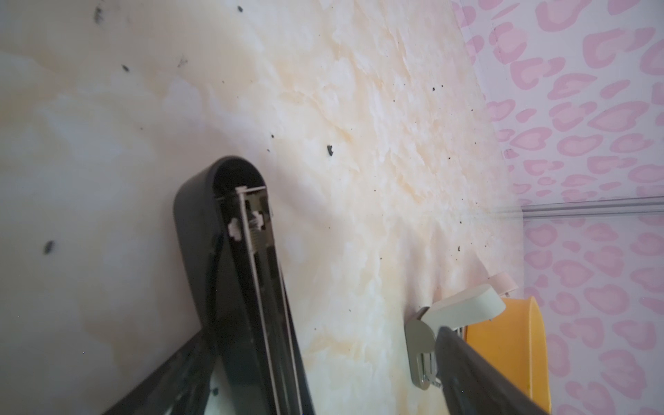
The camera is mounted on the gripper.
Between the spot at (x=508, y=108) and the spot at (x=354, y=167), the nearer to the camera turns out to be the spot at (x=354, y=167).
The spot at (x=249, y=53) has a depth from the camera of 121 mm.
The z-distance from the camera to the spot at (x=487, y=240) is 415 mm.
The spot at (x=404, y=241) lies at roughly 214 mm from the camera.
